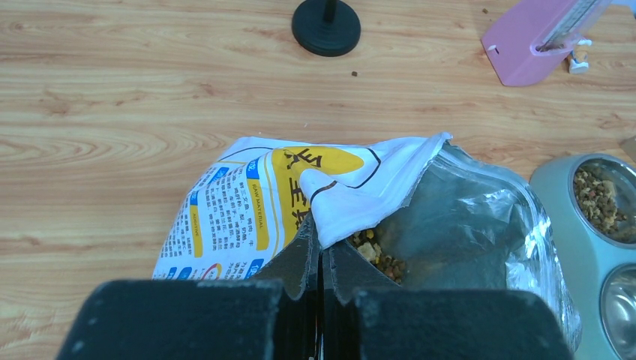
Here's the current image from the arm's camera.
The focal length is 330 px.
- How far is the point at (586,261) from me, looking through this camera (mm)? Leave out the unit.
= 402
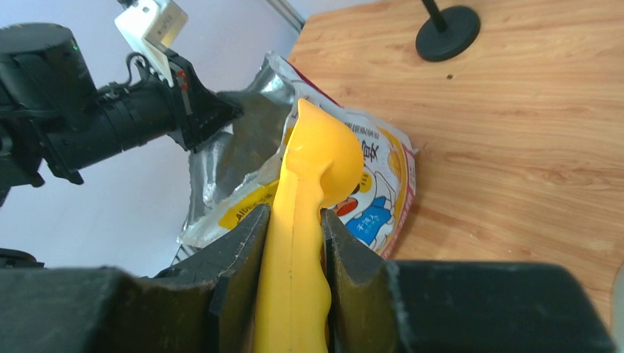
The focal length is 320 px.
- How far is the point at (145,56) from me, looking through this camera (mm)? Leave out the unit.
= 290
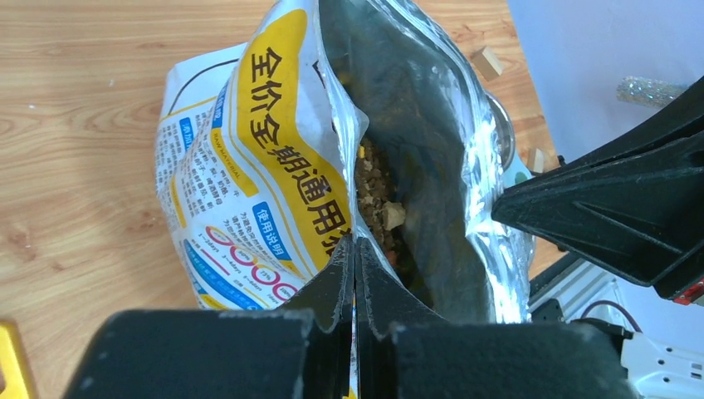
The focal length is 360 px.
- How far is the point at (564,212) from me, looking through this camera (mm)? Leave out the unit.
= 170
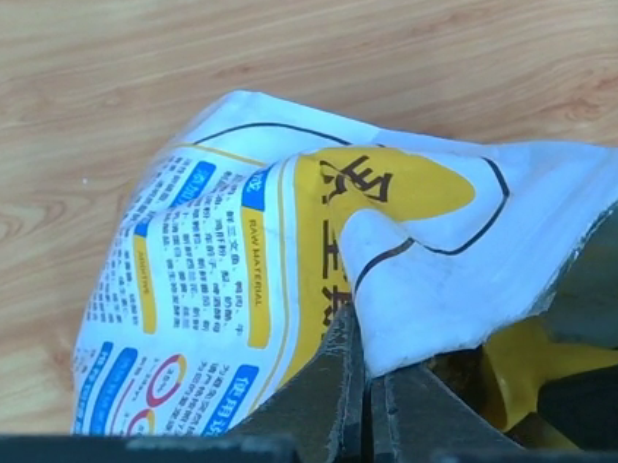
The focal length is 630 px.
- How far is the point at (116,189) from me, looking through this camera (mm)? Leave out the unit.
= 422
